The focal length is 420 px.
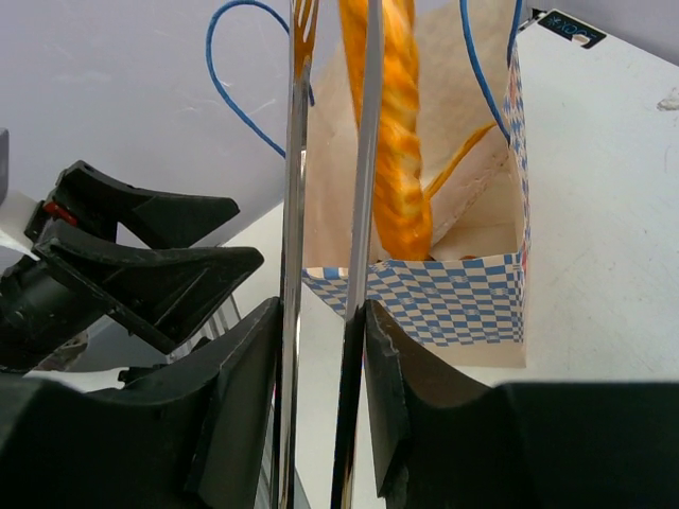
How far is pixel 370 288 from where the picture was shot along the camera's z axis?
310mm

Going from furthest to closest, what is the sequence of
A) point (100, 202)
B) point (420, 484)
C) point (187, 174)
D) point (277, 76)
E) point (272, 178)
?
point (272, 178) > point (187, 174) > point (277, 76) > point (100, 202) > point (420, 484)

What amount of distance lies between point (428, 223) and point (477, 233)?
11.10 inches

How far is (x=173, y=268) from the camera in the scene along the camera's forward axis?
25.1cm

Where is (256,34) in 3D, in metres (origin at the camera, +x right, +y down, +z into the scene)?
(-0.112, -0.302, 0.551)

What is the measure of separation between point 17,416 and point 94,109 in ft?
2.004

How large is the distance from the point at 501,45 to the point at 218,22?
346 millimetres

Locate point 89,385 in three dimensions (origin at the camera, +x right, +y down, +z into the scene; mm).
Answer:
(-286, 143, 470)

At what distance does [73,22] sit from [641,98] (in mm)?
706

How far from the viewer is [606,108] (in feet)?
1.834

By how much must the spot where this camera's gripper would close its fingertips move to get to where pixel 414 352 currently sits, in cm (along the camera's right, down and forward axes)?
(2.3, 0.4, -5.6)

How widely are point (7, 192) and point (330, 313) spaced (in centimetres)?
40.5

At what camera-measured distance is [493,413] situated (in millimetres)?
34

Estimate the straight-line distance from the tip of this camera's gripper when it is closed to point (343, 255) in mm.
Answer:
214

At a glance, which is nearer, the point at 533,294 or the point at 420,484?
the point at 420,484

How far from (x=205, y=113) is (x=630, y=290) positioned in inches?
23.04

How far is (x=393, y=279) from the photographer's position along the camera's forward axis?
294mm

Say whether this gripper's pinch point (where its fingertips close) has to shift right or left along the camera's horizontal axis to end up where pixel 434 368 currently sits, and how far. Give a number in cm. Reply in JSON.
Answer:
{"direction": "right", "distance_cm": 2.5}

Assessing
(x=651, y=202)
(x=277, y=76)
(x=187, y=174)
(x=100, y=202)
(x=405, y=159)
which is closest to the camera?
(x=405, y=159)

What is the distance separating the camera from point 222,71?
0.565 meters

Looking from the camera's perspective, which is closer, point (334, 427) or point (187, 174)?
point (334, 427)

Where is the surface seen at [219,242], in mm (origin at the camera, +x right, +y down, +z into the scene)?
(-219, -33, 754)

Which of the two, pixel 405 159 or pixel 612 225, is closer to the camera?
pixel 405 159

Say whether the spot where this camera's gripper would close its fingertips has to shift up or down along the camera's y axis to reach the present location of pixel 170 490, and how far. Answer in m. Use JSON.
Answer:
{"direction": "down", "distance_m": 0.017}

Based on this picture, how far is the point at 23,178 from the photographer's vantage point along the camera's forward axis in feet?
1.802

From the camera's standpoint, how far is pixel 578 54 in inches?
24.31

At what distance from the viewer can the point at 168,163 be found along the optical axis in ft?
2.045
